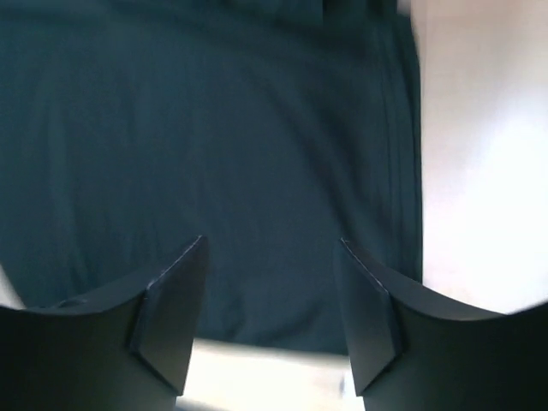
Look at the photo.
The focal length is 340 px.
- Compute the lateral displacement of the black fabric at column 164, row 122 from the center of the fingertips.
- It comes to 10.1 centimeters left.
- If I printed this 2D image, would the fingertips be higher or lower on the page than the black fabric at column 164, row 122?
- The fingertips are lower in the 2D image.
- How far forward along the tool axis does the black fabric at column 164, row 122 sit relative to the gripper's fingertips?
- About 17.6 centimeters, forward only.
